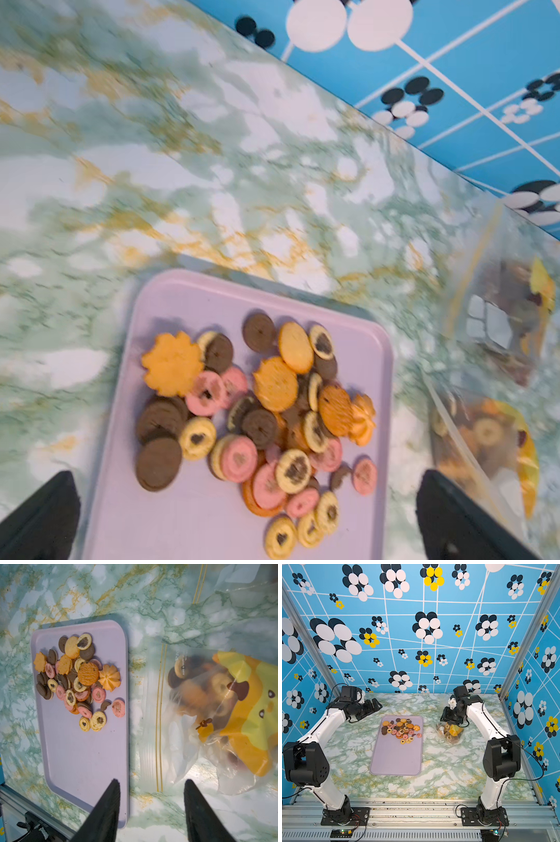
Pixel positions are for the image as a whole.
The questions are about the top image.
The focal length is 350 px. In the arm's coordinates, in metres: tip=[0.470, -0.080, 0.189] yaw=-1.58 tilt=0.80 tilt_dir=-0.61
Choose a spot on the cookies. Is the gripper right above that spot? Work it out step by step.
Cookies: at (264, 424)
Spot straight below the gripper: (116, 407)
Offset right in the picture ≈ 0.114 m
Offset up in the picture ≈ -0.019 m
Picture right, in the arm's axes = (cos(yaw), sin(yaw)) = (cos(-1.58), sin(-1.58)) = (-0.009, -1.000)
Picture up, in the arm's axes = (-sin(yaw), cos(yaw)) = (1.000, -0.009)
Move = offset right × picture right + offset up × picture up = 0.114 × (-0.009, -1.000) + (-0.019) × (1.000, -0.009) = (-0.020, -0.114) m
New position = tip + move = (0.470, -0.080) + (-0.020, -0.114) = (0.450, -0.194) m
Length of the move = √((-0.020)² + (-0.114)²) = 0.116 m
Lined up (within 0.02 m)? 0.116 ≥ 0.02, so no
